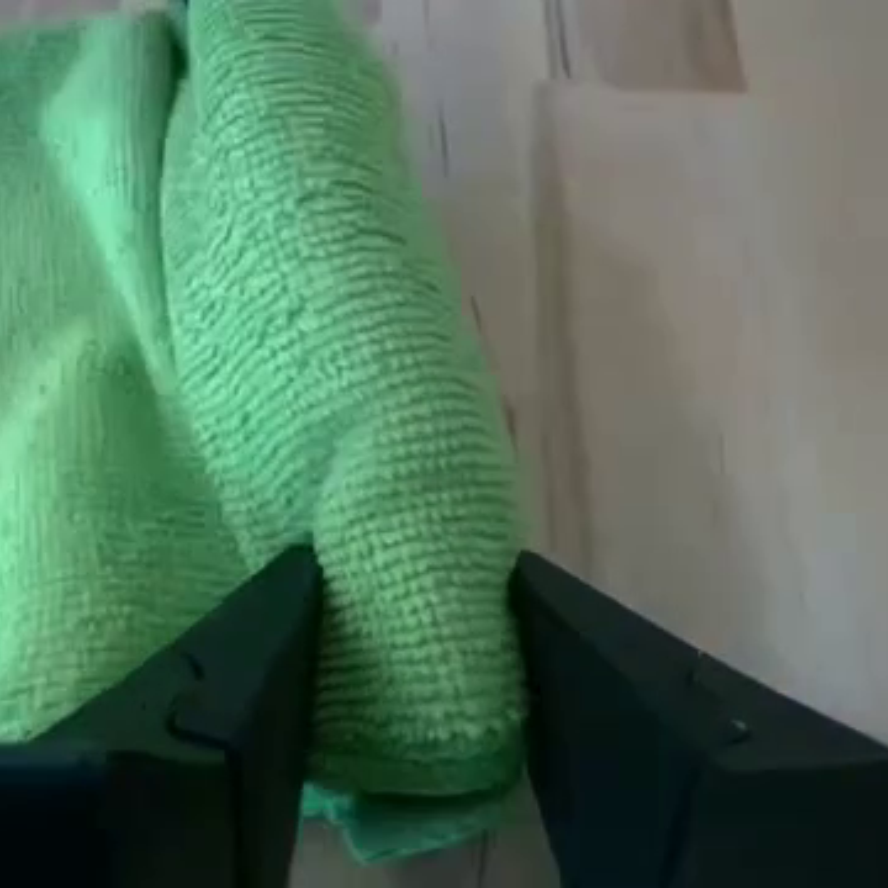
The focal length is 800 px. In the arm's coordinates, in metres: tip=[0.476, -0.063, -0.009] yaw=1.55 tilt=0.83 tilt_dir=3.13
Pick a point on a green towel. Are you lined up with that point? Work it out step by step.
Green towel: at (16, 349)
Spot straight below the gripper: (423, 590)
Gap right in the image ≈ -0.067 m
Gap up in the image ≈ 0.046 m
Image right, in the arm's axes = (cos(yaw), sin(yaw)) = (cos(1.55), sin(1.55)) = (0.021, 1.000)
Image up, in the arm's axes = (-sin(yaw), cos(yaw)) = (-1.000, 0.021)
Move = gap right · image right + gap up · image up = -0.067 · (0.021, 1.000) + 0.046 · (-1.000, 0.021) = (-0.047, -0.066) m
New position = tip + move = (0.476, -0.063) + (-0.047, -0.066) = (0.429, -0.129) m
Length of the move = √((-0.047)² + (-0.066)²) = 0.081 m
Lined up (within 0.02 m)? 0.081 ≥ 0.02, so no
